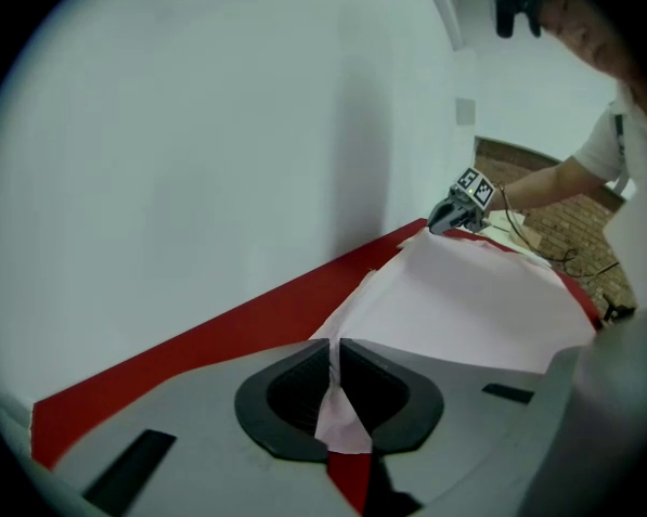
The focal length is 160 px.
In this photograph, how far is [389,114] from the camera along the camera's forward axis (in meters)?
0.294

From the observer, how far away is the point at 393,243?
415 millimetres

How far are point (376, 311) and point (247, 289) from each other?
17.5 cm

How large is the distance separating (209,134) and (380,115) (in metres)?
0.339

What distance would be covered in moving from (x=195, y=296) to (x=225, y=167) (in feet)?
0.493

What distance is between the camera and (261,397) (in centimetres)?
4.7

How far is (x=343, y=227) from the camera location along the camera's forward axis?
319 mm

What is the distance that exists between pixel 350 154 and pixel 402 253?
23.1 cm

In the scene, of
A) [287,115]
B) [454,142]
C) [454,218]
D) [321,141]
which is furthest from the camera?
[454,142]

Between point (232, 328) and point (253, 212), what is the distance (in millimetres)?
144

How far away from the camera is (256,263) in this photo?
21.4 cm

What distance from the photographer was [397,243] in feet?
1.364

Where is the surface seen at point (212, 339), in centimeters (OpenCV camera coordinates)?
(-13.1, 9.5, 16.2)

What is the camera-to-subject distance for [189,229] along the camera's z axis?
0.143 m

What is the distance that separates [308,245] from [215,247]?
14.1 centimetres

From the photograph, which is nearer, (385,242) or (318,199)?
(318,199)

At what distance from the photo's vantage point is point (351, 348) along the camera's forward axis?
3.41 inches

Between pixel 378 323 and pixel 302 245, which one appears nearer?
pixel 378 323

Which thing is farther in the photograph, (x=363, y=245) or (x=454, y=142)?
(x=454, y=142)

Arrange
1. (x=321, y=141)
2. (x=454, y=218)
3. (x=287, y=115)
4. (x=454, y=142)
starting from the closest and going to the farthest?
(x=287, y=115)
(x=321, y=141)
(x=454, y=218)
(x=454, y=142)

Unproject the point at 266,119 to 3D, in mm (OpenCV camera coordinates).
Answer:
(-68, -160, 152)

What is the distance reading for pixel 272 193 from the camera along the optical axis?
0.646 ft

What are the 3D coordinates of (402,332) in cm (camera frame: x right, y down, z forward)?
(9.0, 8.5, 16.7)
